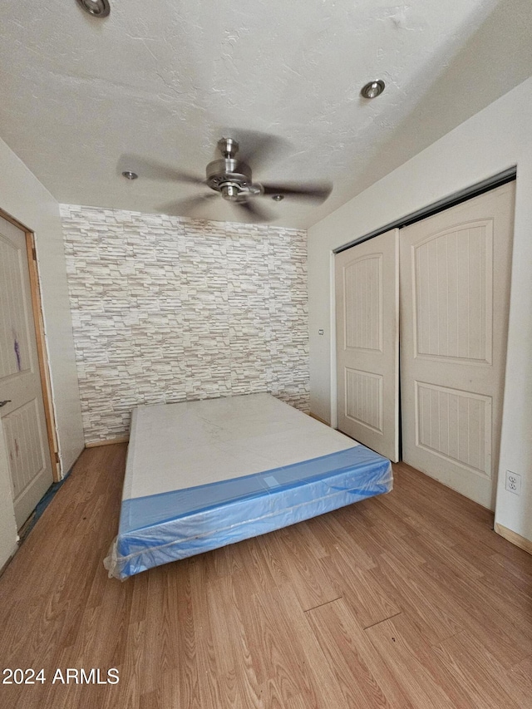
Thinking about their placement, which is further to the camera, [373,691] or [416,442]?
[416,442]

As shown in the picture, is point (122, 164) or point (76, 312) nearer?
point (122, 164)

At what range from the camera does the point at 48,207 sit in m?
2.39

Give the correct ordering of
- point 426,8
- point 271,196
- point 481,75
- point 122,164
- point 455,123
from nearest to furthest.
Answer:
point 426,8 < point 481,75 < point 455,123 < point 122,164 < point 271,196

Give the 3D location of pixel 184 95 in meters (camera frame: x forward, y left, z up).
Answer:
(1.42, 0.43, 1.37)

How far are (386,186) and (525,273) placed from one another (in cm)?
136

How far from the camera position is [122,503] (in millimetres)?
1384

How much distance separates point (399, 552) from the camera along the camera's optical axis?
1497 mm

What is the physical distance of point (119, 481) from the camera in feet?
7.54

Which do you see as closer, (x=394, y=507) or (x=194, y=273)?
(x=394, y=507)

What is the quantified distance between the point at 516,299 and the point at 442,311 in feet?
1.71

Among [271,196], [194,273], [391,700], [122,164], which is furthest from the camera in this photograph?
[194,273]

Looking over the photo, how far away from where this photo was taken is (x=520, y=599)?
4.00 feet

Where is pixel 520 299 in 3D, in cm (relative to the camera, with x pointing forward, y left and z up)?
(147, -139, 30)

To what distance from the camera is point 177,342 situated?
10.4ft

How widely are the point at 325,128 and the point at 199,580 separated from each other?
270 centimetres

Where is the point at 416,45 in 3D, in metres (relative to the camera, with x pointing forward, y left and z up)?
(1.20, -0.67, 1.38)

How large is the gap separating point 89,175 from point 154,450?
2.26 metres

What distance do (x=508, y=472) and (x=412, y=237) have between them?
5.77 ft

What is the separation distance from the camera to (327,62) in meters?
1.27

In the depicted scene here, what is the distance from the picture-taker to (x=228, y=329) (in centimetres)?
335

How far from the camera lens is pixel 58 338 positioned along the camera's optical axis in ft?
7.97

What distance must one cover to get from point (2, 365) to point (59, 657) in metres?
1.56
